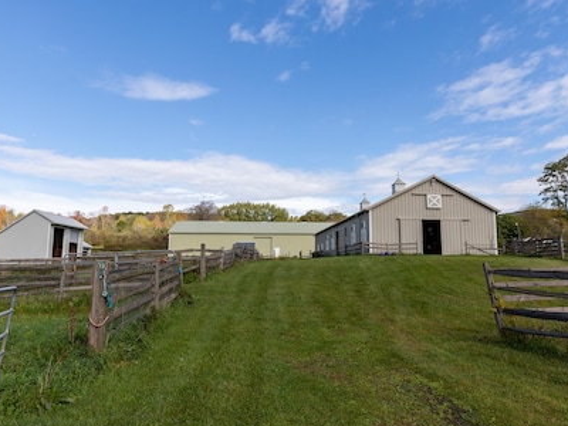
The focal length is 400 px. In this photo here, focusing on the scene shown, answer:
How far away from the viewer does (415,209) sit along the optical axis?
92.1 ft

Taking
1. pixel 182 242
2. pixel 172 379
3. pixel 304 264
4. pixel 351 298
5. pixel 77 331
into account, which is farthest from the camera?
pixel 182 242

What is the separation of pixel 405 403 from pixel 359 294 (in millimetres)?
9071

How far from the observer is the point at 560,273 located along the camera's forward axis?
678 cm

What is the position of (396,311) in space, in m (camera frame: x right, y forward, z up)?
(3.22, 10.96, -2.81)

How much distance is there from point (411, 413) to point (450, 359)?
2390mm

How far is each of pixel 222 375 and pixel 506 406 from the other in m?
3.79

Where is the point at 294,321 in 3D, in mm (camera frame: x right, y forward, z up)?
(308, 9778, -2684)

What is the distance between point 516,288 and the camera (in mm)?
8202

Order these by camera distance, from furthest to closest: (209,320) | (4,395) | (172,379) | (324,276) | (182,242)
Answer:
(182,242) → (324,276) → (209,320) → (172,379) → (4,395)

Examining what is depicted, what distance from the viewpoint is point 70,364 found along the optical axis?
5.81 m

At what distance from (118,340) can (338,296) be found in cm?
803

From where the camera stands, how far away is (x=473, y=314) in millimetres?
9932

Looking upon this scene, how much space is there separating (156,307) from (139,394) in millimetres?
4686

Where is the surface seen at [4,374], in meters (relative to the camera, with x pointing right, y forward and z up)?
(-3.48, 5.42, -2.05)

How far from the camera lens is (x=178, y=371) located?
606 cm

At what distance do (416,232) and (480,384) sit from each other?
23781mm

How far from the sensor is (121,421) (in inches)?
175

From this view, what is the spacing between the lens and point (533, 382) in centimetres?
524

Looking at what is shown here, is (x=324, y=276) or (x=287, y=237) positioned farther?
(x=287, y=237)

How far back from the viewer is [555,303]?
9.93 m

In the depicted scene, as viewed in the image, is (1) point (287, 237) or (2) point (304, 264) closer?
(2) point (304, 264)

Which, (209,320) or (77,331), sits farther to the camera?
(209,320)
